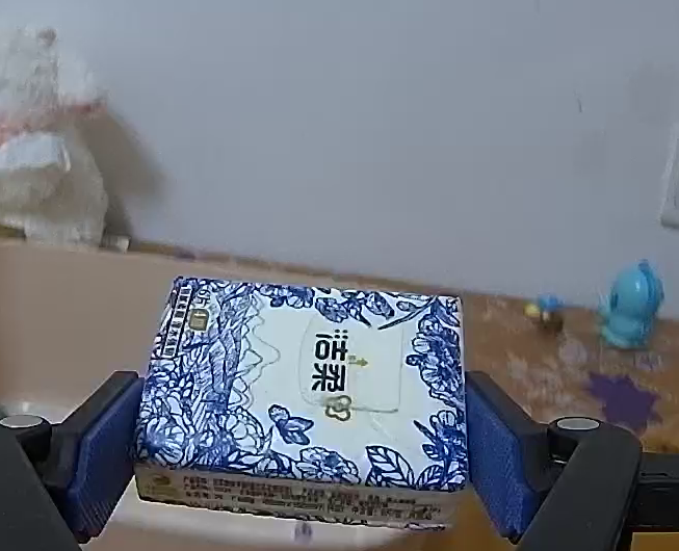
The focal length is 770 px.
Please tell me the depth of the probably compressible blue-floral tissue pack seen at column 303, row 396 as seen from the camera. Use a full sentence. Answer: The distance between the camera and the probably compressible blue-floral tissue pack seen at column 303, row 396 comes out to 5 inches.
Is the spot at pixel column 202, row 34 set back farther from the camera than the spot at pixel column 177, row 270? Return a boolean. Answer: True
So how far is the spot at pixel column 177, row 270 from the probably compressible blue-floral tissue pack seen at column 303, row 396? Use a full sentence. Answer: The real-world distance between the spot at pixel column 177, row 270 and the probably compressible blue-floral tissue pack seen at column 303, row 396 is approximately 13 inches.
